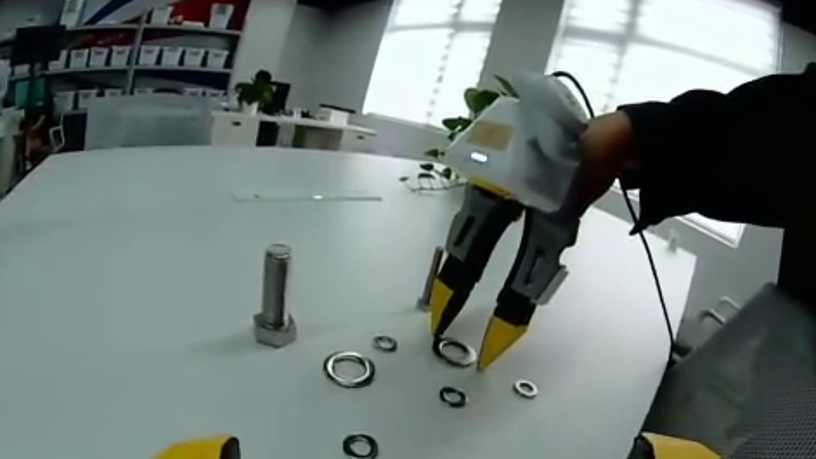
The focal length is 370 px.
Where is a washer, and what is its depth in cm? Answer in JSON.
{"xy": [338, 357], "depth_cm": 24.9}
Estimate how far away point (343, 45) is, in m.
4.631
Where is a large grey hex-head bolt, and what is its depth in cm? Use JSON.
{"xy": [272, 326], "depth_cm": 23.7}
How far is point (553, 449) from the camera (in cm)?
21.4
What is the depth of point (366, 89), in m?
4.320
